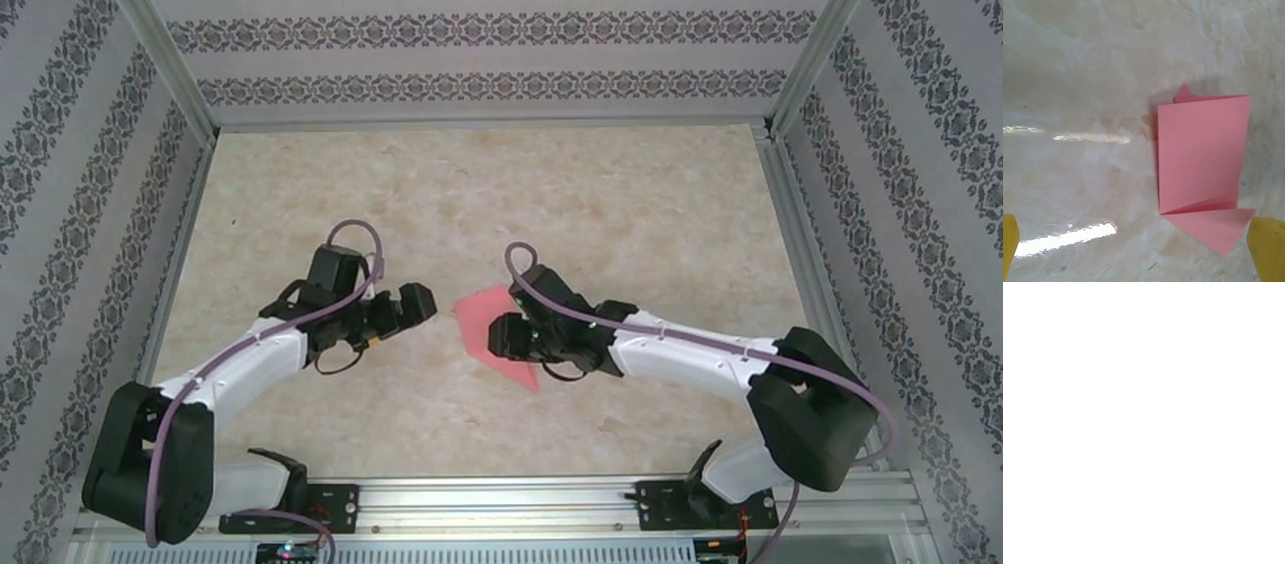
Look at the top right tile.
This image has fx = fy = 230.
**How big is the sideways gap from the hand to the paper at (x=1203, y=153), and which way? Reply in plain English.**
The left/right gap between the gripper fingers and the paper at (x=1203, y=153) measures 6.1 centimetres to the right.

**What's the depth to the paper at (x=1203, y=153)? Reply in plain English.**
The depth at the paper at (x=1203, y=153) is 20.2 centimetres.

